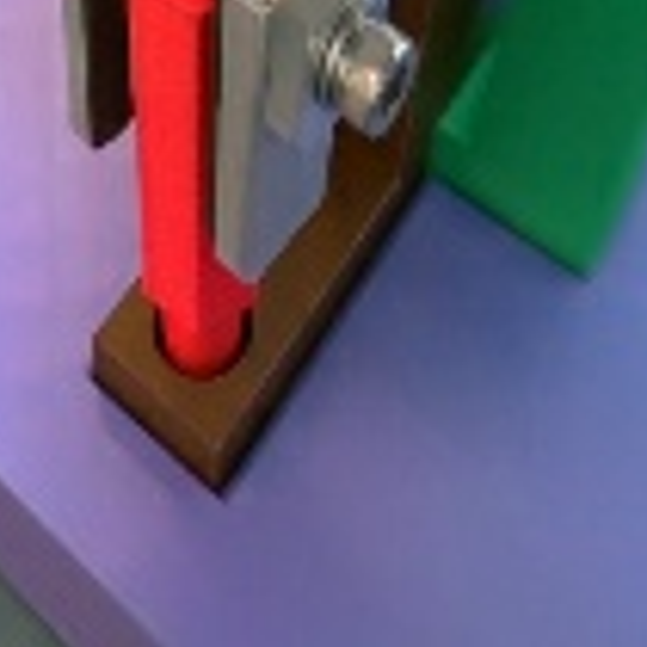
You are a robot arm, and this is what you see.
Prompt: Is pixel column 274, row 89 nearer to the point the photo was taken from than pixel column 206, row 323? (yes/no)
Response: Yes

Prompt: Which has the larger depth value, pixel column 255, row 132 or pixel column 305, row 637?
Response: Pixel column 305, row 637

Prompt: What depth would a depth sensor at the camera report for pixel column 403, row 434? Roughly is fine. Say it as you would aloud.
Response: One hundred eighty-six millimetres

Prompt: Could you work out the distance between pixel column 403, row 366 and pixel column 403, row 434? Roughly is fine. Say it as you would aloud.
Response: Eleven millimetres

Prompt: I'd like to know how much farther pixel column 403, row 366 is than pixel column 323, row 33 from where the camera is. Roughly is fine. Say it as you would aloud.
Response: Seventy-five millimetres

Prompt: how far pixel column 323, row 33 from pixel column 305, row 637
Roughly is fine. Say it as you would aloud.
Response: Eighty-three millimetres

